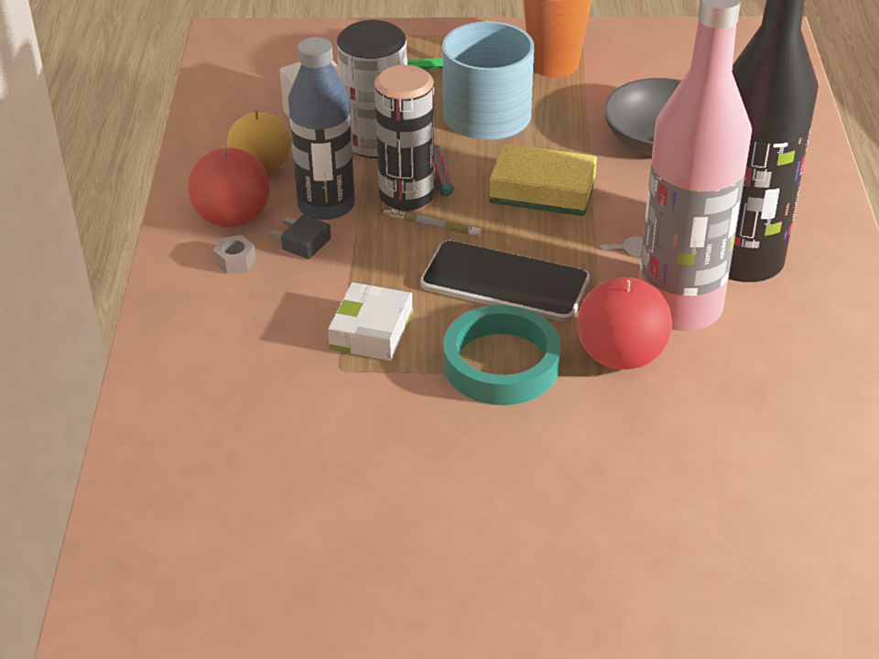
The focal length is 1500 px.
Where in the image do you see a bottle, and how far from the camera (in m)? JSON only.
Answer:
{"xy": [320, 135], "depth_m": 1.347}

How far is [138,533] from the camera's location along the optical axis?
112.9 centimetres

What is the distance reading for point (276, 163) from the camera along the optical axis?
1.439m

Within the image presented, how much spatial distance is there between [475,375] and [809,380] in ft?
0.919

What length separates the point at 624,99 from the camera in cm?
152.1

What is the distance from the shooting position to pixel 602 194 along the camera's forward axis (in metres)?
1.438

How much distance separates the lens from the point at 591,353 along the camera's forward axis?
1237mm

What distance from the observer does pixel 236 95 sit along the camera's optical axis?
1.570 m

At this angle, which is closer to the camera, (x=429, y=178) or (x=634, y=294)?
(x=634, y=294)

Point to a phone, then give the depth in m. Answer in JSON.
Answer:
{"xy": [505, 280], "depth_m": 1.331}

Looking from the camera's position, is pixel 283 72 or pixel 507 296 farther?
pixel 283 72

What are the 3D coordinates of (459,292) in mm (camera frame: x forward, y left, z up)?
(1321, -17, 33)

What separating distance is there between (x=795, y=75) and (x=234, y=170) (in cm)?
50.0

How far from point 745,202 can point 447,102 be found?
1.180ft

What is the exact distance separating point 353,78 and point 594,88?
0.289m

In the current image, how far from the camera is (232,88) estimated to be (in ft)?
5.184

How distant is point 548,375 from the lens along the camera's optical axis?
1.228 metres

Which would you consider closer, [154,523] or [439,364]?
[154,523]

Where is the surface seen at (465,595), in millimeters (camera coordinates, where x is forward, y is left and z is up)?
(1083, -19, -192)
